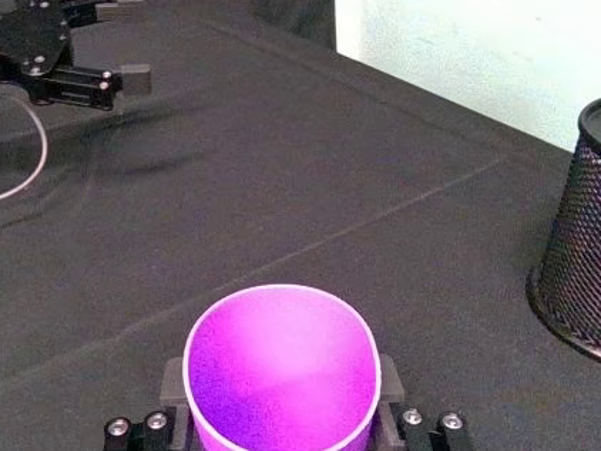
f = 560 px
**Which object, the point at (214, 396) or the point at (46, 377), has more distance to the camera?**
the point at (46, 377)

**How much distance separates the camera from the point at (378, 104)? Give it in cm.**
50.7 centimetres

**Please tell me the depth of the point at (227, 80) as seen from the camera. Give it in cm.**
56.7 centimetres

